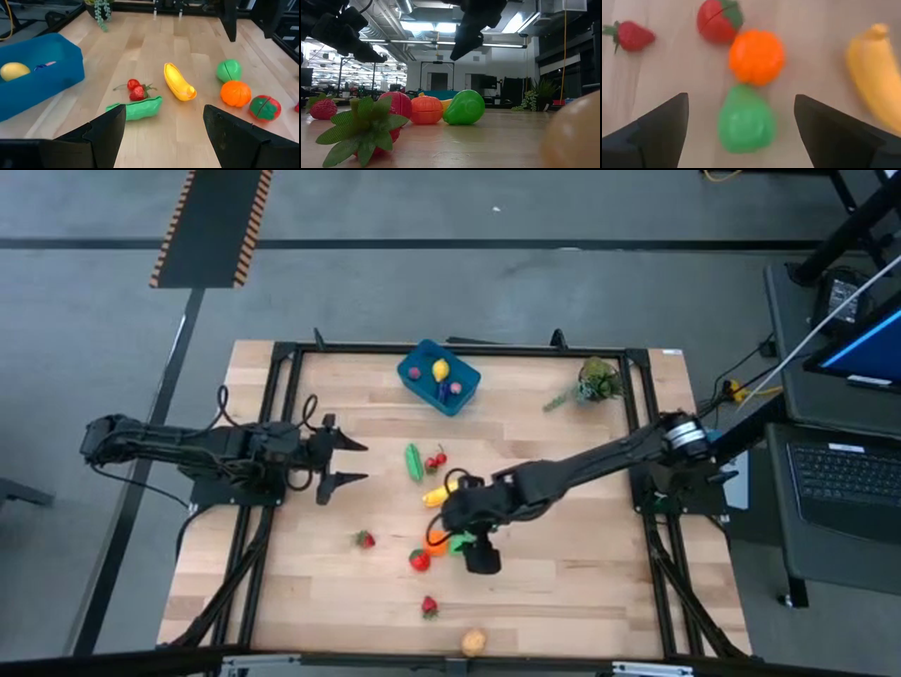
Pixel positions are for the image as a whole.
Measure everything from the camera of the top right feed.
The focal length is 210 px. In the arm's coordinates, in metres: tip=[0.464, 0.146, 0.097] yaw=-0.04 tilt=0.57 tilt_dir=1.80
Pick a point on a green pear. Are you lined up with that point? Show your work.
Green pear: pixel (745, 119)
Where the gripper would land: (751, 109)
Error right in the picture ~ -0.005 m
Error up in the picture ~ -0.009 m
Picture right, in the arm's axes = (cos(yaw), sin(yaw)) = (cos(-0.04), sin(-0.04)) = (0.999, -0.040)
Picture up, in the arm's axes = (-sin(yaw), cos(yaw)) = (0.040, 0.999)
Move = error right * picture right + error up * picture up = -0.005 * (0.999, -0.040) + (-0.009) * (0.040, 0.999) = (-0.005, -0.009) m
Target = tip + move = (0.464, 0.146) + (-0.005, -0.009) = (0.459, 0.137) m
Distance to move = sqrt((-0.005)**2 + (-0.009)**2) = 0.010 m
Lined up (within 0.02 m)? 0.010 < 0.02, so yes
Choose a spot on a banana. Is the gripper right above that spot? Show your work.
Banana: pixel (882, 90)
Where the gripper would land: (751, 109)
Error right in the picture ~ 0.106 m
Error up in the picture ~ 0.015 m
Picture right, in the arm's axes = (cos(yaw), sin(yaw)) = (cos(-0.04), sin(-0.04)) = (0.999, -0.040)
Picture up, in the arm's axes = (-sin(yaw), cos(yaw)) = (0.040, 0.999)
Move = error right * picture right + error up * picture up = 0.106 * (0.999, -0.040) + 0.015 * (0.040, 0.999) = (0.106, 0.011) m
Target = tip + move = (0.464, 0.146) + (0.106, 0.011) = (0.570, 0.157) m
Distance to move = sqrt(0.106**2 + 0.011**2) = 0.107 m
Lined up (within 0.02 m)? 0.107 >= 0.02, so no
